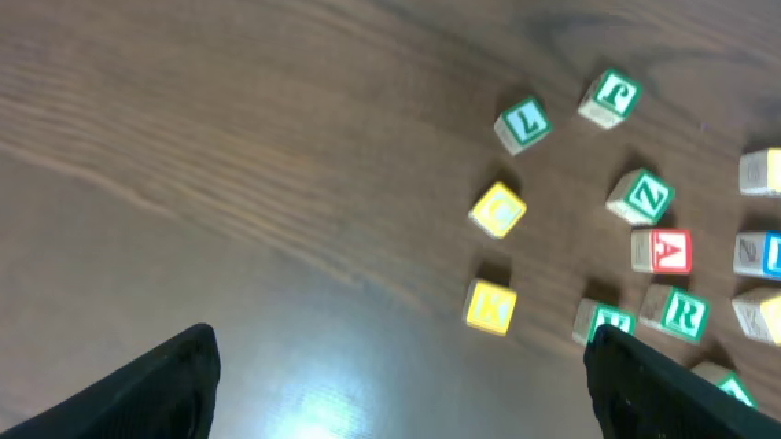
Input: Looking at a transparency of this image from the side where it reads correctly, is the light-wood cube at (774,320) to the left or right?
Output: right
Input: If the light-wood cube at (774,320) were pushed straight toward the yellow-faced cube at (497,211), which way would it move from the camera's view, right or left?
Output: left
